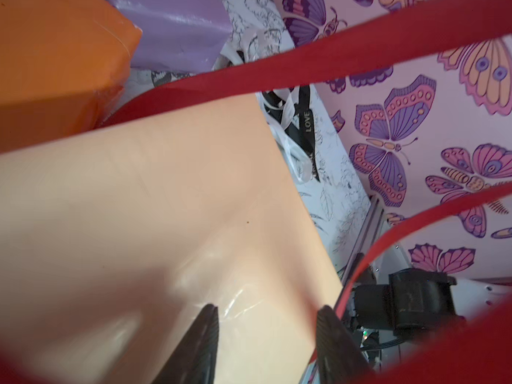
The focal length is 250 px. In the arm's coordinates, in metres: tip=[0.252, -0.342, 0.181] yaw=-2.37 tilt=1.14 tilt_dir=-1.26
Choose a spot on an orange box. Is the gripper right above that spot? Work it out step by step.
Orange box: pixel (31, 46)
Spot straight below the gripper: (220, 318)
Offset right in the picture ≈ -0.109 m
Offset up in the picture ≈ 0.132 m
Picture right, in the arm's axes = (cos(yaw), sin(yaw)) = (cos(-2.37), sin(-2.37)) = (-0.717, -0.697)
Picture up, in the arm's axes = (-sin(yaw), cos(yaw)) = (0.697, -0.717)
Move = offset right × picture right + offset up × picture up = -0.109 × (-0.717, -0.697) + 0.132 × (0.697, -0.717) = (0.170, -0.019) m
Target = tip + move = (0.252, -0.342) + (0.170, -0.019) = (0.422, -0.361) m
Distance to move = √(0.170² + (-0.019)²) = 0.171 m
Lined up (within 0.02 m)? 0.171 ≥ 0.02, so no
